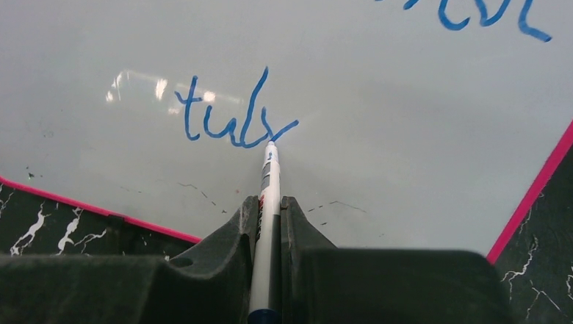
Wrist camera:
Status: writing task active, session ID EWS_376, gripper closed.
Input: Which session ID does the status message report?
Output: The session ID is EWS_376.
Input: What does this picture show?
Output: A dark gripper holds a white marker against a pink-edged whiteboard with blue handwriting on it, resting on a dark veined surface.
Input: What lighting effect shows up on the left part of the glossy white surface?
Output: Bright reflected glare
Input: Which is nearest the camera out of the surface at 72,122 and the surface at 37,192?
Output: The surface at 72,122.
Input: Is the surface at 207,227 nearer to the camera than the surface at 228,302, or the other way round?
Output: The surface at 228,302.
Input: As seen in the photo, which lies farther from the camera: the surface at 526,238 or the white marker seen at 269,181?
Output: The surface at 526,238.
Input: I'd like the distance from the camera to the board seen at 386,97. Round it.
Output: 18 centimetres.
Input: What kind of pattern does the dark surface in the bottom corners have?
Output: White marble-like veins
